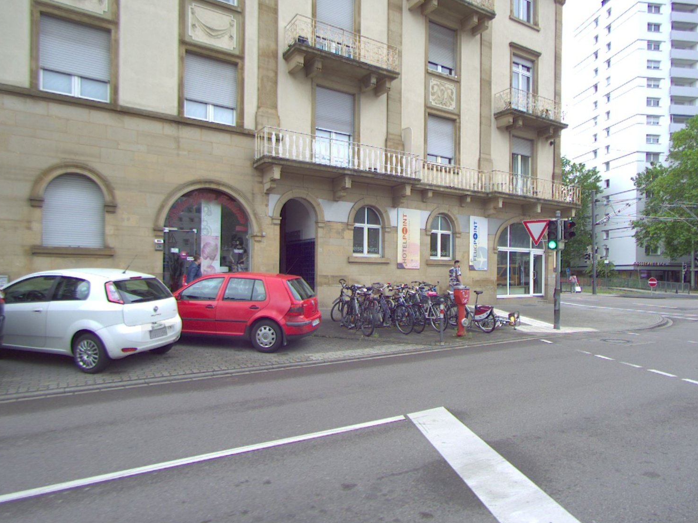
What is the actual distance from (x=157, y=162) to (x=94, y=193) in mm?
1792

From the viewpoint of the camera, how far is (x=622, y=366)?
7598mm

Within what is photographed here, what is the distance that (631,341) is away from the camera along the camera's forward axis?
10.4m

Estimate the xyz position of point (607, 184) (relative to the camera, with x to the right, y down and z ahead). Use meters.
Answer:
(42.79, -12.29, 76.69)

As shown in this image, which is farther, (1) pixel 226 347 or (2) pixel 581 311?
(2) pixel 581 311

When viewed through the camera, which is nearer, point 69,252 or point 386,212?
point 69,252

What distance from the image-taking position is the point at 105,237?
1236 cm

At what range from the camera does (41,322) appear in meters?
7.17

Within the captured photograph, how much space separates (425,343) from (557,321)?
6564mm

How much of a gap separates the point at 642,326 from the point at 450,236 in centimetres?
759

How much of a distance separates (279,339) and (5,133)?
8.62 meters

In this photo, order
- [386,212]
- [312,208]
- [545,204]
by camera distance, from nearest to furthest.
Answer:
[312,208] < [386,212] < [545,204]

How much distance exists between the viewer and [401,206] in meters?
17.7

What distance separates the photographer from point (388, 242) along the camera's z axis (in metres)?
17.4

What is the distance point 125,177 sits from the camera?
12.7 m

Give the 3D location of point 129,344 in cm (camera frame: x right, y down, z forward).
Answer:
(-334, 122, 704)

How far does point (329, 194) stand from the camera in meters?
16.0

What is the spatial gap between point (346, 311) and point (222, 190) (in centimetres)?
555

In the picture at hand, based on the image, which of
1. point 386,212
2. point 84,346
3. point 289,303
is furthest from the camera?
point 386,212

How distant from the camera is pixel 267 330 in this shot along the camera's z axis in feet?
28.6

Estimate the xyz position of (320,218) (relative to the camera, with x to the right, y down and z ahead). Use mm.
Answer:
(-971, -1388, 15759)

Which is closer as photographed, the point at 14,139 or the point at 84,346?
the point at 84,346

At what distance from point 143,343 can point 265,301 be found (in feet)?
7.39
